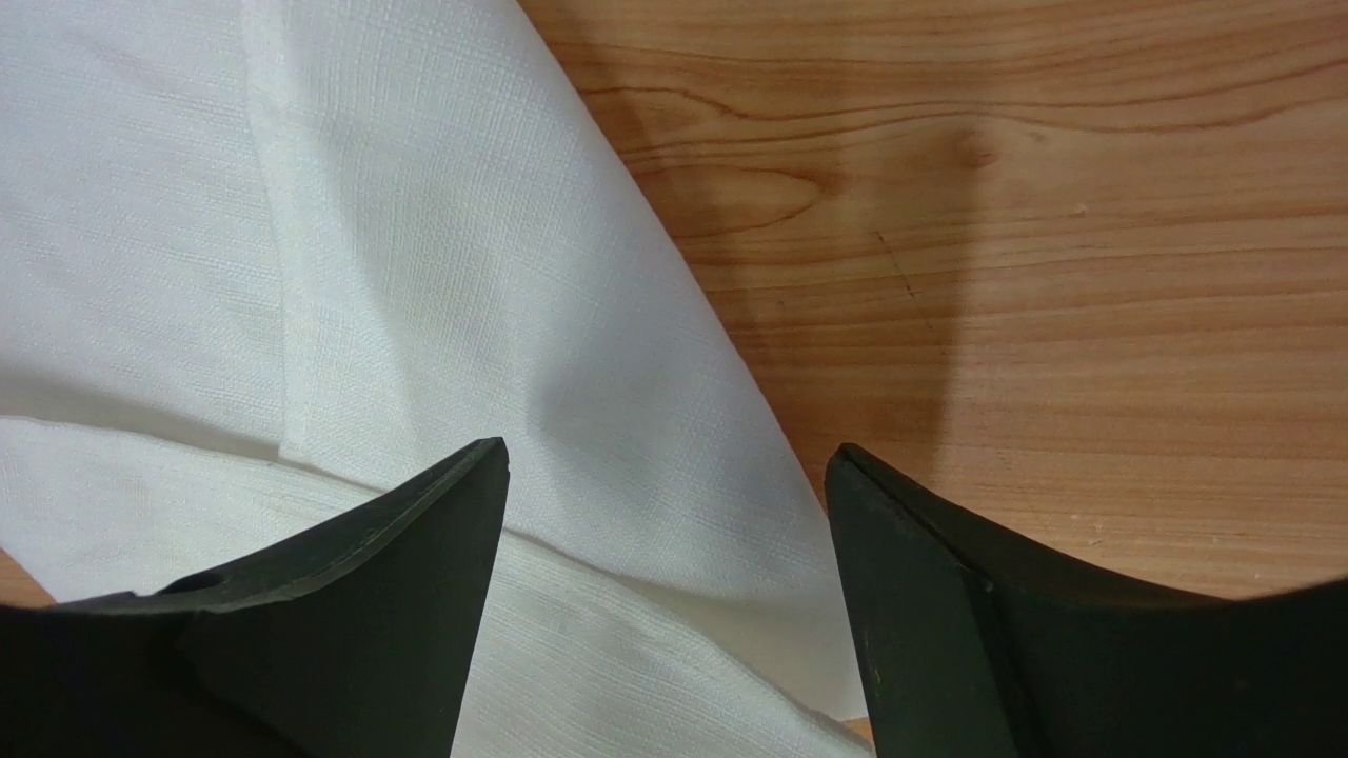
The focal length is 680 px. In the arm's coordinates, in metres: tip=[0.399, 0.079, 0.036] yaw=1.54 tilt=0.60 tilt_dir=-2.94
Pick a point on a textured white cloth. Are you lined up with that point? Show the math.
Textured white cloth: pixel (343, 272)
Where the gripper would land if it went straight down: (675, 424)
Offset right in the picture ≈ -0.083 m
Offset up in the picture ≈ 0.036 m
Picture right, in the arm's axes = (cos(yaw), sin(yaw)) = (cos(1.54), sin(1.54)) = (0.031, 1.000)
Picture up, in the arm's axes = (-sin(yaw), cos(yaw)) = (-1.000, 0.031)
Move = offset right × picture right + offset up × picture up = -0.083 × (0.031, 1.000) + 0.036 × (-1.000, 0.031) = (-0.039, -0.082) m
New position = tip + move = (0.399, 0.079) + (-0.039, -0.082) = (0.360, -0.003) m
Distance to move = √((-0.039)² + (-0.082)²) = 0.091 m
Lined up (within 0.02 m)? 0.091 ≥ 0.02, so no
